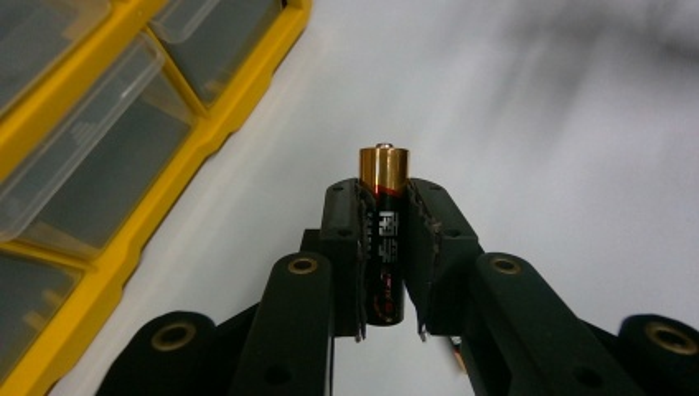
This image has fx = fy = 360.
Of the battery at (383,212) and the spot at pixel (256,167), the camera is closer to the battery at (383,212).
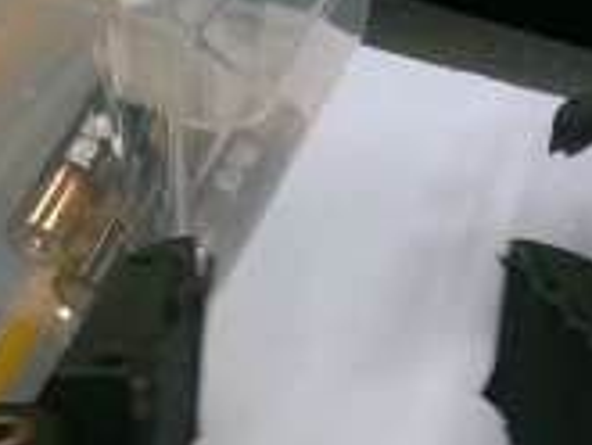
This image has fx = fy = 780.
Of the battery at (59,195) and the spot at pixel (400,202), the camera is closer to the battery at (59,195).
